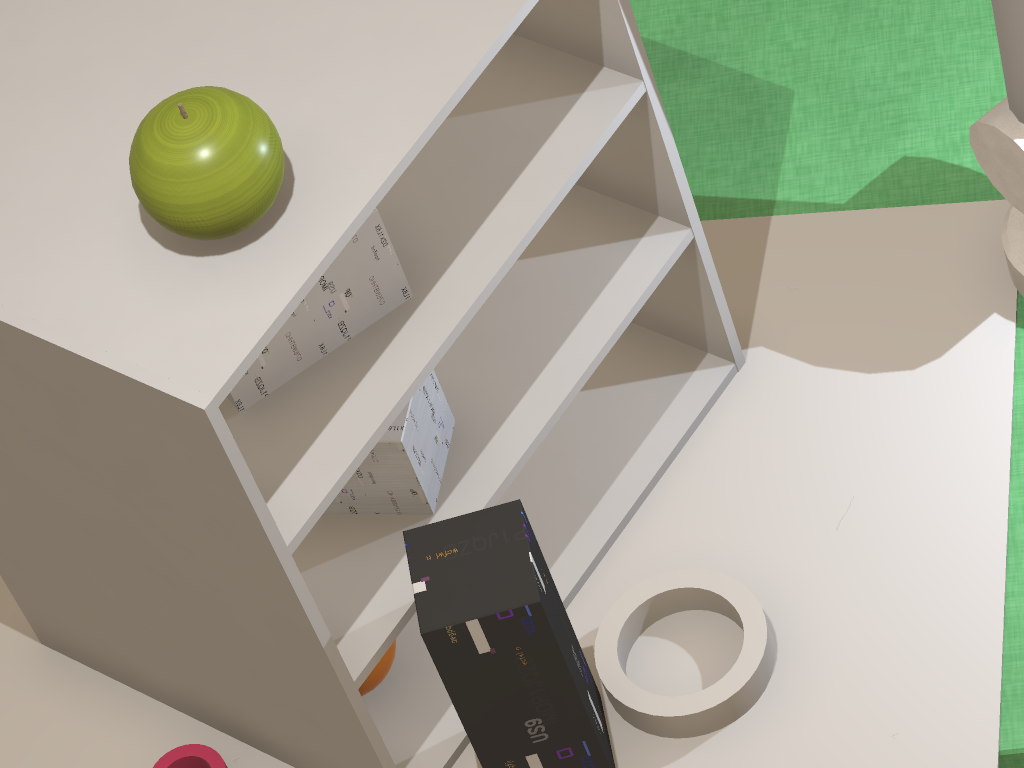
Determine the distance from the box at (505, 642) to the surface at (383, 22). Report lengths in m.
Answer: about 0.34m
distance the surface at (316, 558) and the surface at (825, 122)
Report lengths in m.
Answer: about 0.51m
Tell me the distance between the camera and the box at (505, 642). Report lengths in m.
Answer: about 2.25m
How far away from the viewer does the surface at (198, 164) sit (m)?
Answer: about 2.10m
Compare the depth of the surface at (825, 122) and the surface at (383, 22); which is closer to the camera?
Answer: the surface at (383, 22)
